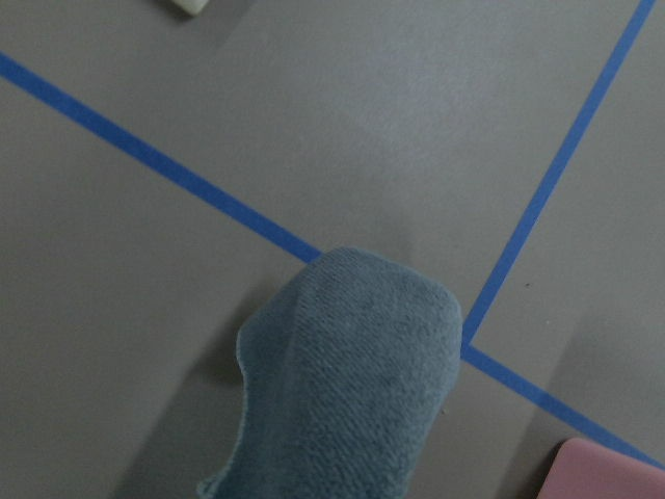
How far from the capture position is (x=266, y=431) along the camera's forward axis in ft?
0.570

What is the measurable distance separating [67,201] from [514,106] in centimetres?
26.4

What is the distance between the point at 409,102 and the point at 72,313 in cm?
21.8

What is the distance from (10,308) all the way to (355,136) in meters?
0.200

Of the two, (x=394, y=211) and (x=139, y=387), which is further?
(x=394, y=211)

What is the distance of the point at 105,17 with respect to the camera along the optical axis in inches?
9.71

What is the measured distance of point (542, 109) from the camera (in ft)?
1.008

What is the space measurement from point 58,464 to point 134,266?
0.343 feet

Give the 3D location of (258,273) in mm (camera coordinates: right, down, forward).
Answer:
(-41, 14, 263)

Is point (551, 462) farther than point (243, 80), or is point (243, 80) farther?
point (551, 462)

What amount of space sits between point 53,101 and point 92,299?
4.00 inches

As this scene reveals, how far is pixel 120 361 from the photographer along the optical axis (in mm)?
246

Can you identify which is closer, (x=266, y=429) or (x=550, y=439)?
(x=266, y=429)

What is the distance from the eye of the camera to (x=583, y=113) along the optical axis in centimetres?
31.5

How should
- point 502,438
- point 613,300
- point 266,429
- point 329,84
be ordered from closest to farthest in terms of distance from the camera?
point 266,429, point 329,84, point 502,438, point 613,300

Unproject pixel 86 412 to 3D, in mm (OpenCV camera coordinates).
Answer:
(-125, 83, 242)

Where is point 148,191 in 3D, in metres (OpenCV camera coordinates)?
(-0.097, -0.029, 0.251)

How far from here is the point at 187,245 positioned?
255mm

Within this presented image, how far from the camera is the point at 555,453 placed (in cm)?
30.6

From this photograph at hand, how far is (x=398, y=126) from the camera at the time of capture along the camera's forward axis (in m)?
0.284

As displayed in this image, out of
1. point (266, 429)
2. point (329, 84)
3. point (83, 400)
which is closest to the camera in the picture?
point (266, 429)

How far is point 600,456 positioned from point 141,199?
29.6 cm

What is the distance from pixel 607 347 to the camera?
0.317 metres
